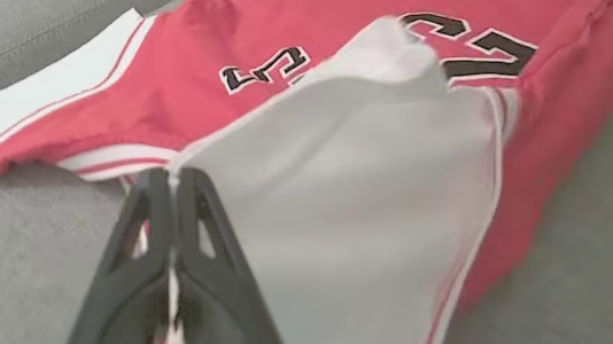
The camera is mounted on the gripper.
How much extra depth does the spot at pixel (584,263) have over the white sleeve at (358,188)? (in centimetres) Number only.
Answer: 7.9
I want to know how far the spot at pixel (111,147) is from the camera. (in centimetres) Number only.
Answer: 25.8
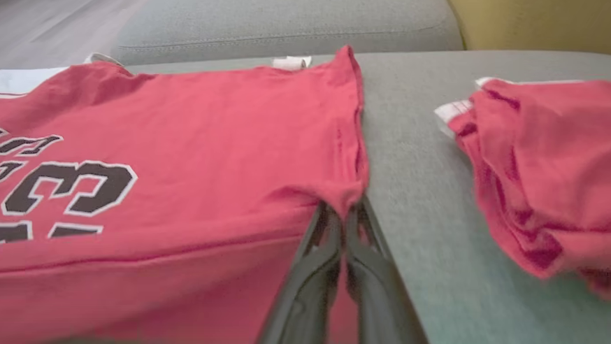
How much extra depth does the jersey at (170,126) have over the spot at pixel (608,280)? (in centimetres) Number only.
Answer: 13.2
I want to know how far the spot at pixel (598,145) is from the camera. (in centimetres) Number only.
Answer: 14.8
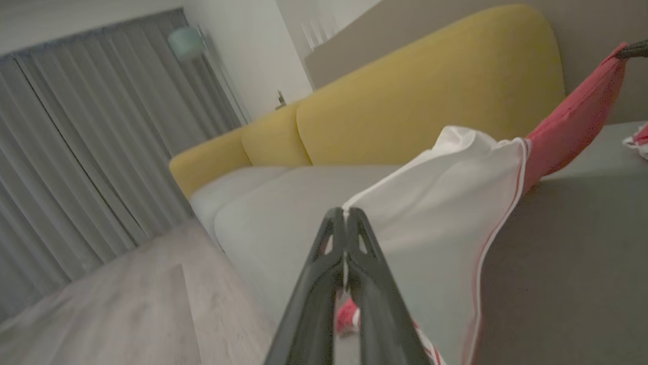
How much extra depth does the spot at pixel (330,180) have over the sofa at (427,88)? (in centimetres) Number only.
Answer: 23.1
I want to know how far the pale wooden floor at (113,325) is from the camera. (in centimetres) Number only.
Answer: 150.5
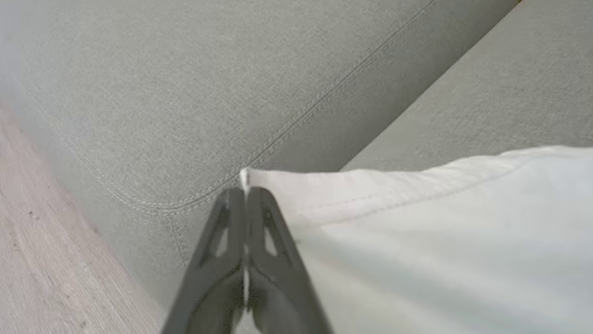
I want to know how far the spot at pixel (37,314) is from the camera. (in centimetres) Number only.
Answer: 69.8
